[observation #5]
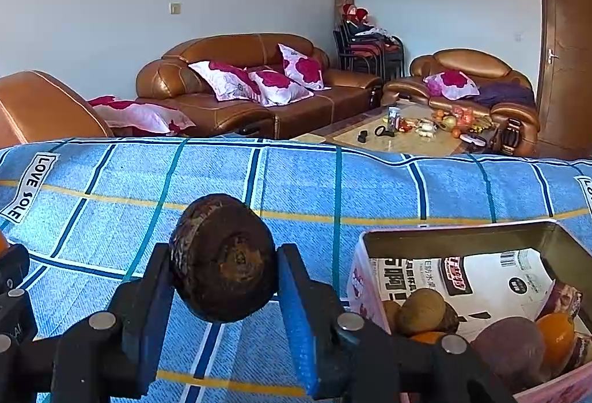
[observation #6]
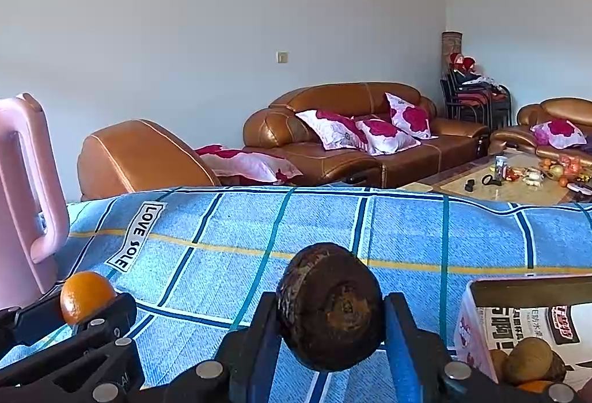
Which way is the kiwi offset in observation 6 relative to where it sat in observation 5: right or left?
right
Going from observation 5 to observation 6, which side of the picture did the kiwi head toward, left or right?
right
